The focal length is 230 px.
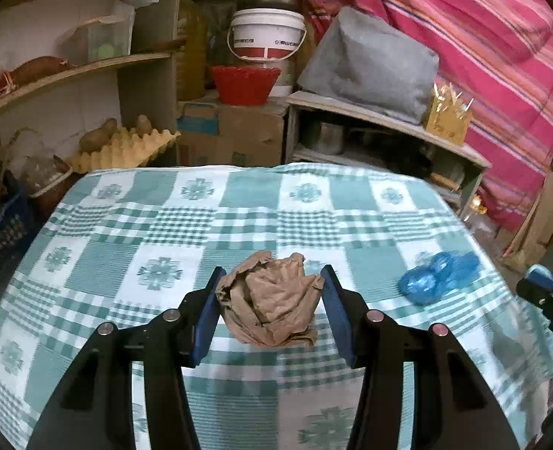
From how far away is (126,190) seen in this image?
0.997ft

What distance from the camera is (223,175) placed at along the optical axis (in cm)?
34.1

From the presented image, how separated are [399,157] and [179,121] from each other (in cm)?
78.2

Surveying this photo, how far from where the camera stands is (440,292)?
0.19m

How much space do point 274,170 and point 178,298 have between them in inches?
9.40

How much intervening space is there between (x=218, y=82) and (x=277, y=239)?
23.98 inches

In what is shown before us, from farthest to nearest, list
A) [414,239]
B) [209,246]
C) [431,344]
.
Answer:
[414,239], [209,246], [431,344]

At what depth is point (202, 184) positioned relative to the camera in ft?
1.08

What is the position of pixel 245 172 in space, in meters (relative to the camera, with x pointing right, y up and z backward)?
(-0.048, 0.081, -0.348)

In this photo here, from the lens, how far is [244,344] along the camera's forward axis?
170 millimetres

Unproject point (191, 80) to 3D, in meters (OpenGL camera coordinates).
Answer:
(-0.307, 0.517, -0.675)

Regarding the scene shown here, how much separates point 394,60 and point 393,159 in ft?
1.21

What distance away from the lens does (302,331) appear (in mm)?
97

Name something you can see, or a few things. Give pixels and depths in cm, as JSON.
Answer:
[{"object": "white bucket", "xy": [267, 32], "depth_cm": 62.8}]

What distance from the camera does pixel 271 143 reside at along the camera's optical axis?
61.1cm

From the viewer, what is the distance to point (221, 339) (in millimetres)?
171

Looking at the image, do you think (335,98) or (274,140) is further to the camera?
(335,98)

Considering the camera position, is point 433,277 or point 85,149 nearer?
point 433,277
